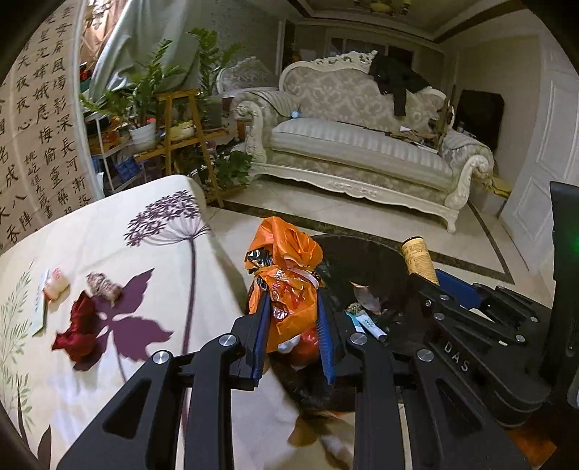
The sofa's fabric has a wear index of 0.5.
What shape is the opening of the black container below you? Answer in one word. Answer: Round
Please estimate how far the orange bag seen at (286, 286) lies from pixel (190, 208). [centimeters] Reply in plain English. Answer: The Euclidean distance from the orange bag seen at (286, 286) to pixel (190, 208) measures 21.4 centimetres.
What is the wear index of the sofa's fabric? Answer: 0.5
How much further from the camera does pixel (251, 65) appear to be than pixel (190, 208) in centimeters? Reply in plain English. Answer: Measured from the camera, pixel (251, 65) sits behind pixel (190, 208) by 237.8 centimetres.
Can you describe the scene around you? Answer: You are in a living room with an ornate, pale patterned sofa against the far side and green potted plants near a wooden stand. On the left is a table with a plant-patterned cloth and a few small crumpled items on it. A black container with assorted litter inside sits beside the table.
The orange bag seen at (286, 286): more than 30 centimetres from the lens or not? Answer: nope
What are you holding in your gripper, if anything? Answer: A crumpled orange wrapper
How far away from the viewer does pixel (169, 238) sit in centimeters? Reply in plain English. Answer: Along the camera's viewing axis, pixel (169, 238) is 22.6 centimetres out.
